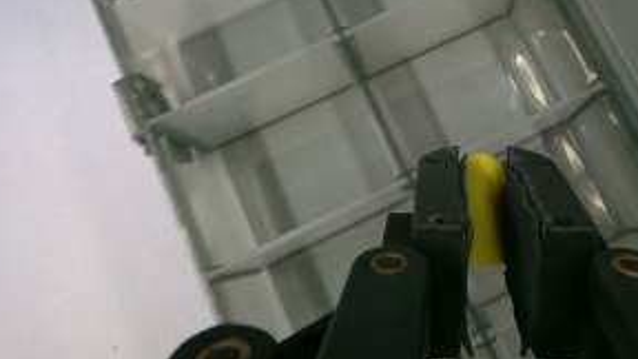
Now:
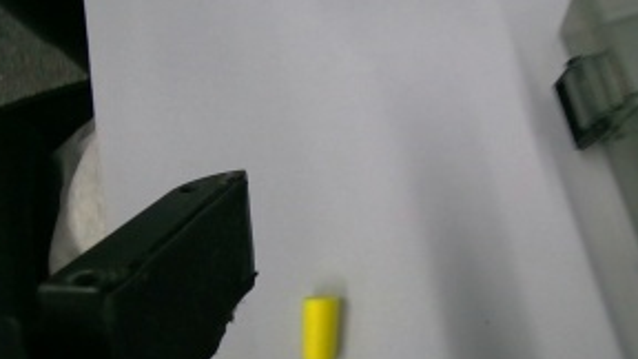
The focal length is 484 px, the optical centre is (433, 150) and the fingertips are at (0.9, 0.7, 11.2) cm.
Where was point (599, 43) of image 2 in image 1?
[125, 67]
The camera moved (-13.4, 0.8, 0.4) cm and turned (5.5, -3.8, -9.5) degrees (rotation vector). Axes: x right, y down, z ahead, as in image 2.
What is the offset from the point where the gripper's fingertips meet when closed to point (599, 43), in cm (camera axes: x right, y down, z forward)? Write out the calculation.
Match in image 1: (125, 67)
Lens distortion: small
Without the rotation = (125, 67) rotated by (-5.5, 3.8, 9.5) degrees = (186, 72)
Disparity in x = 186 - 599 = -413 px
Pixels from centre = 186 - 433 = -247 px
Depth = (focal length * move right - pixels from centre * move ahead) / disparity = (484 * (-13.4) - (-247) * 0.4) / (-413) = (-6485.6 - (-98.8)) / (-413) = -6386.8 / (-413) = 15.5 cm
Right of the camera = (x - centre x) * depth / focal length = (599 - 433) * 15.5 / 484 = 5.3 cm
Down from the camera = (y - centre y) * depth / focal length = (43 - 150) * 15.5 / 484 = -3.4 cm
Offset = (right, down, depth) - fingertips = (5.3, -3.4, 15.5) - (0.9, 0.7, 11.2) = (4.4, -4.1, 4.3) cm
Is that point where the fingertips would close? no
